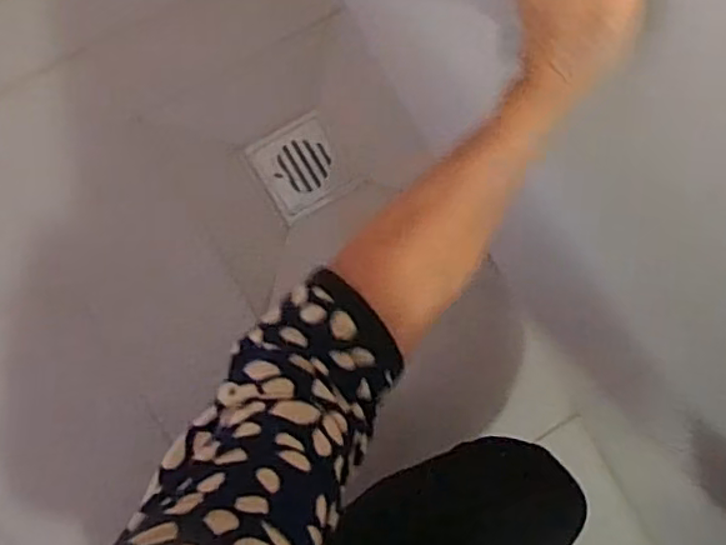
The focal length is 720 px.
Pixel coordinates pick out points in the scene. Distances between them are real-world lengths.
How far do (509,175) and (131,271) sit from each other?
20.46 inches

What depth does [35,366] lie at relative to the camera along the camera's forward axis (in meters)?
0.756

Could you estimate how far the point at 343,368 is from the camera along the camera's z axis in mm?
347

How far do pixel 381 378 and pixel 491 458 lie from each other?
297 millimetres

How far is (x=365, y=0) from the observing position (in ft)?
2.540

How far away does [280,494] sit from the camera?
28.1 centimetres

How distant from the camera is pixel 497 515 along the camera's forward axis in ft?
1.997

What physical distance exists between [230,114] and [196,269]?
0.558 feet

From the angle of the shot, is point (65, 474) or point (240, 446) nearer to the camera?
point (240, 446)

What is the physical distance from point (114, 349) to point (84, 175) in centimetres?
18.5

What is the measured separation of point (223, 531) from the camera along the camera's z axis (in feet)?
0.850

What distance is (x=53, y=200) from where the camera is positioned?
0.765 metres

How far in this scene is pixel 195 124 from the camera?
771mm

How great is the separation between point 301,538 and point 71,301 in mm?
571

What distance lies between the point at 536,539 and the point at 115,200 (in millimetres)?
534

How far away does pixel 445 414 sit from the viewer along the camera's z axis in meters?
0.798

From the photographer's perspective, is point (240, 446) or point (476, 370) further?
point (476, 370)

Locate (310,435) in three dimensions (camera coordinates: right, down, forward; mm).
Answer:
(-23, 70, 311)

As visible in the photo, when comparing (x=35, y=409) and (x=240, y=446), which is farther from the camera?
(x=35, y=409)

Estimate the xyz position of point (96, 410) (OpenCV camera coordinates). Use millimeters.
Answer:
(-277, 144, 760)

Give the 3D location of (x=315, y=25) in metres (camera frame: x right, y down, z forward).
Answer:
(-0.051, -0.268, 0.781)
